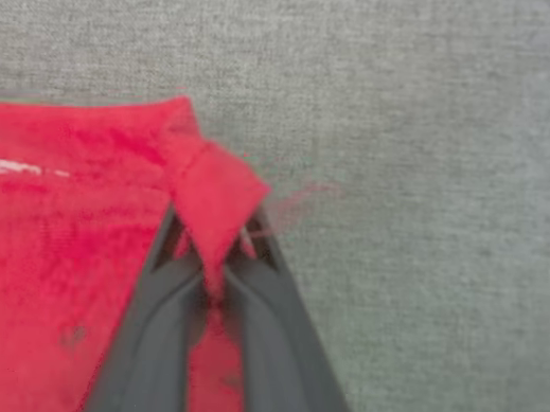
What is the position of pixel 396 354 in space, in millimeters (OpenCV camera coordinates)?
(31, 38, 142)

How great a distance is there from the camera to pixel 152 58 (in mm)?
146

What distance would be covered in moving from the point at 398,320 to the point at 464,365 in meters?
0.020

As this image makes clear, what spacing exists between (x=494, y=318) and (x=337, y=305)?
0.131ft

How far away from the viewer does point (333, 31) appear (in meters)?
0.148

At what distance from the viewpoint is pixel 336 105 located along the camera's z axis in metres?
0.146

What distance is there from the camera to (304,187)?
14.4cm

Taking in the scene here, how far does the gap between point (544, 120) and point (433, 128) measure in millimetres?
30

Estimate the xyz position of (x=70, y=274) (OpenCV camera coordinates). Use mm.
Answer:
(-56, 19, 138)

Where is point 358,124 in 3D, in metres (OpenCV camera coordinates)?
(0.023, -0.023, 0.146)

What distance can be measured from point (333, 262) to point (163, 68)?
7.3 centimetres

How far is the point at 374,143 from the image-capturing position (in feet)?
0.477

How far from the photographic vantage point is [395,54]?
14.8 cm

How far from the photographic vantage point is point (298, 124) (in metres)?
0.145

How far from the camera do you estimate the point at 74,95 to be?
5.67 inches

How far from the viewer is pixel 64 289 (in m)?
0.138

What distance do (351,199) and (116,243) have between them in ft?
0.210

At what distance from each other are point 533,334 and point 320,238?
59mm
